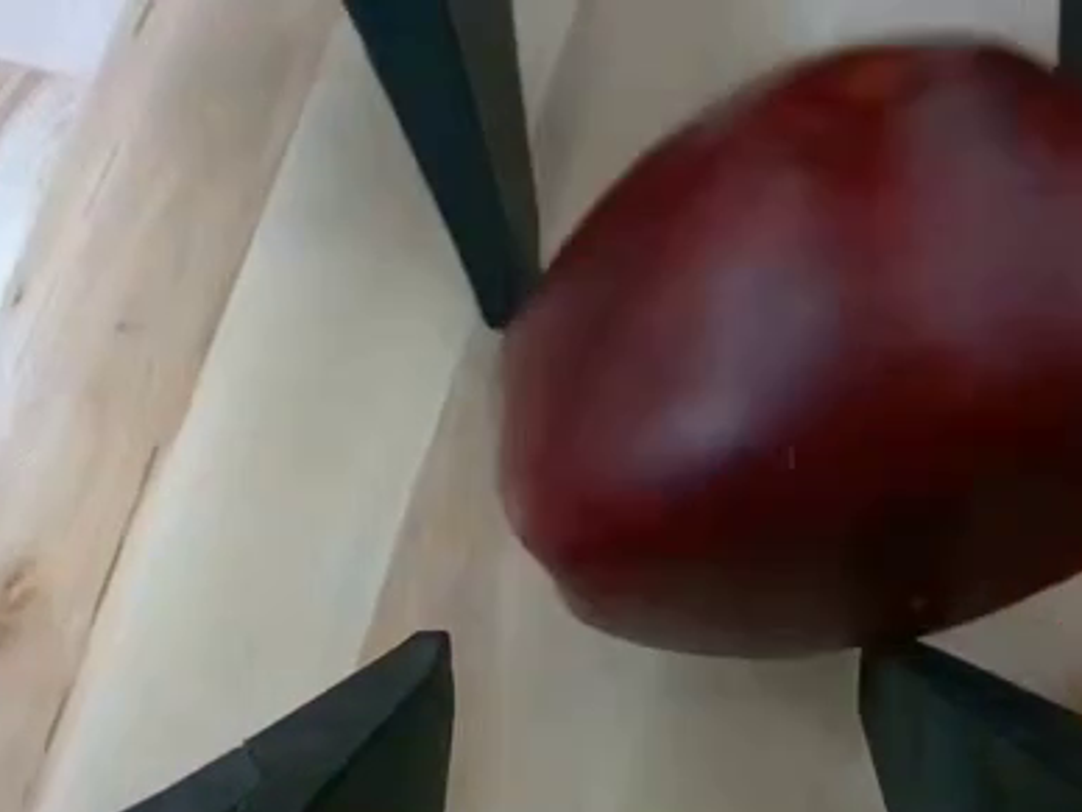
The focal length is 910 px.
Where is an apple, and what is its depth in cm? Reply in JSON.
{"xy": [851, 333], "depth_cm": 8.0}
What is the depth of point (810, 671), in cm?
13.7
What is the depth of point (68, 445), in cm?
15.7
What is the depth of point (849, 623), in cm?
9.7
